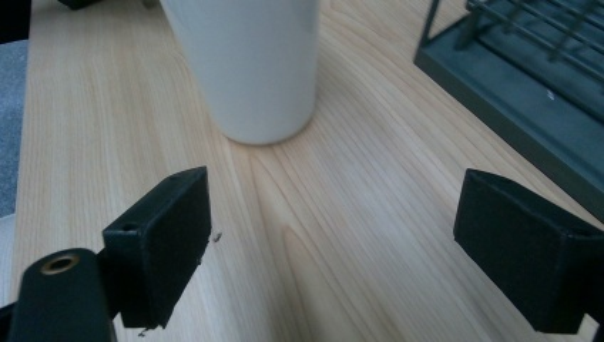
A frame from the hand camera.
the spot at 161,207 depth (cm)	7
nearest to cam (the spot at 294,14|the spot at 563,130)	spot at 294,14
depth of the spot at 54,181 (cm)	17
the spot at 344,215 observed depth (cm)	16
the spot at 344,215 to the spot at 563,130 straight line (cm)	12
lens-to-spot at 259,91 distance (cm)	15
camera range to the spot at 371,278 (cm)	14
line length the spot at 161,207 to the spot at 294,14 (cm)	10
